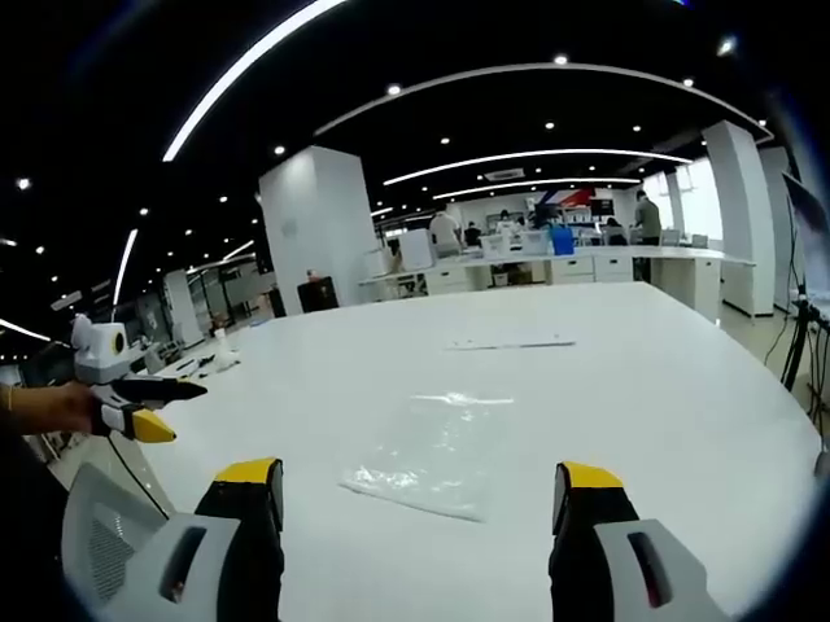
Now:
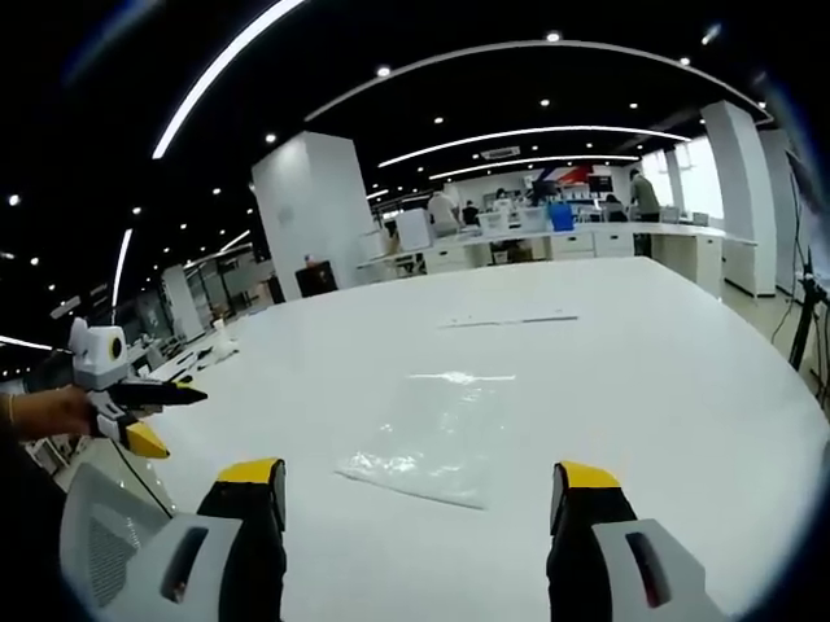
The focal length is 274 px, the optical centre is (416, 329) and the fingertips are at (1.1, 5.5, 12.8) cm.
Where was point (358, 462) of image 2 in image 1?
[361, 476]
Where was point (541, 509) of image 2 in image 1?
[541, 520]
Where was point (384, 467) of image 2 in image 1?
[387, 481]
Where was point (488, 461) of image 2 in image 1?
[487, 477]
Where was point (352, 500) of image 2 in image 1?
[355, 513]
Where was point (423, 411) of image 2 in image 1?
[423, 429]
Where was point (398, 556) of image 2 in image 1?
[400, 565]
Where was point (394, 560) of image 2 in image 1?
[396, 568]
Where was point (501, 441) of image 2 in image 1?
[500, 458]
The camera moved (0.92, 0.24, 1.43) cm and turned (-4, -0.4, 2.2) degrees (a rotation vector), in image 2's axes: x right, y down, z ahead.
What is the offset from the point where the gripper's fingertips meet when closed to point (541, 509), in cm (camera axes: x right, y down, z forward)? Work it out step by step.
Same point in image 1: (541, 520)
Lens distortion: too large to triangulate
Depth ≈ 17.6 cm
Right of the camera ≈ 10.5 cm
Down from the camera ≈ 15.2 cm
Offset = (right, down, depth) − fingertips = (10.5, 15.2, 17.6) − (1.1, 5.5, 12.8) = (9.4, 9.7, 4.8) cm
Would the fingertips close on that exact spot? no
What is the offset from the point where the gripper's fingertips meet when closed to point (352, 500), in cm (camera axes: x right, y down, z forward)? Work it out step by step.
Same point in image 1: (355, 513)
Lens distortion: too large to triangulate
Depth ≈ 23.1 cm
Right of the camera ≈ -6.5 cm
Down from the camera ≈ 17.2 cm
Offset = (right, down, depth) − fingertips = (-6.5, 17.2, 23.1) − (1.1, 5.5, 12.8) = (-7.6, 11.7, 10.3) cm
Would the fingertips close on that exact spot? no
